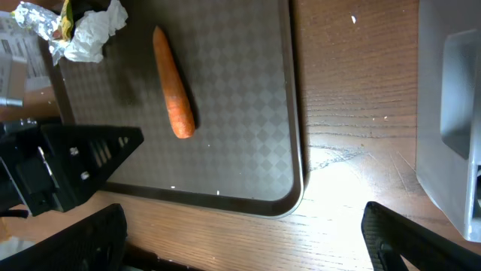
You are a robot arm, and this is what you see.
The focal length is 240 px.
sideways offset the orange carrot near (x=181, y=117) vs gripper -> left 70 millimeters
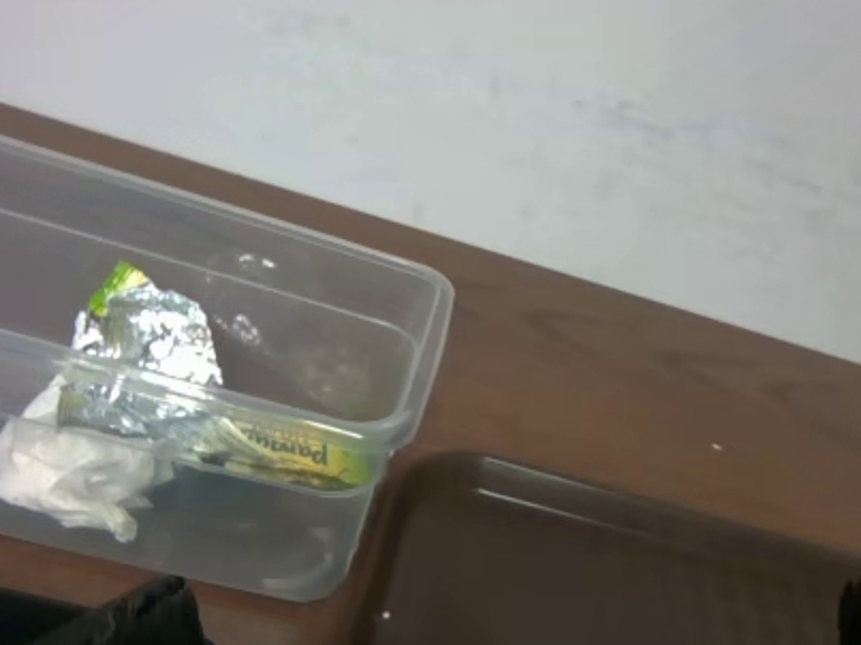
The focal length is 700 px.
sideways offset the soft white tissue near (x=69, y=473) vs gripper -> left 165 millimeters
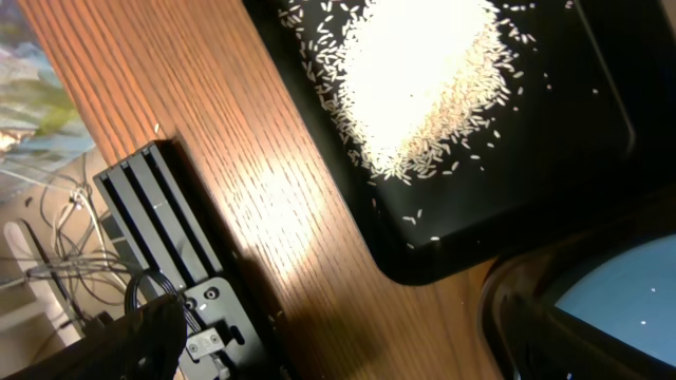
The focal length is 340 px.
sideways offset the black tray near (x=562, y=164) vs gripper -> right 142 millimeters
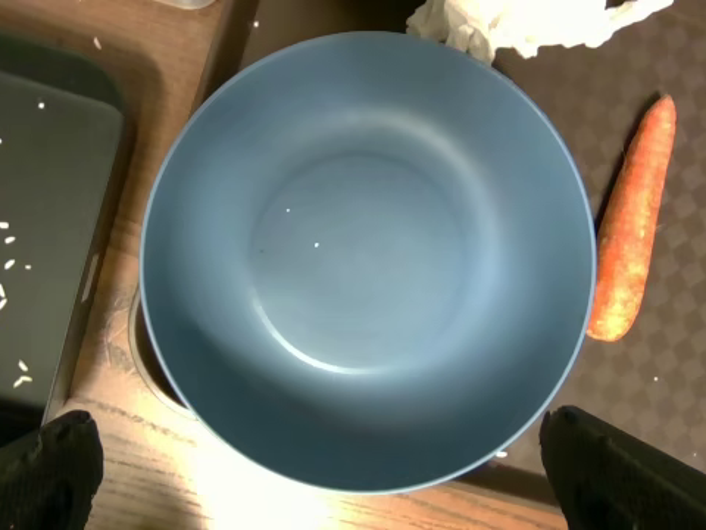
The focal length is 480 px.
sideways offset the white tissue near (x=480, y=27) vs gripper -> right 80 millimeters
